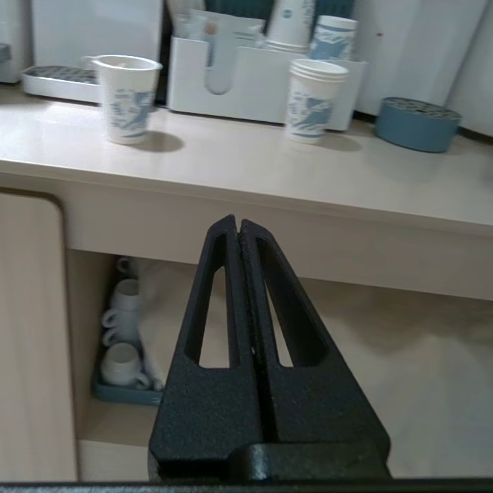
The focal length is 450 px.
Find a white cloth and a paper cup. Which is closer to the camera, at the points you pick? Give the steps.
White cloth: pixel (432, 346), depth ≈ 73.6 cm
Paper cup: pixel (334, 28), depth ≈ 62.8 cm
Comparison: 62.8 < 73.6
Answer: paper cup
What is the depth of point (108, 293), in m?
0.838
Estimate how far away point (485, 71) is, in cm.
71.8
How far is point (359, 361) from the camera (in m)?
0.737
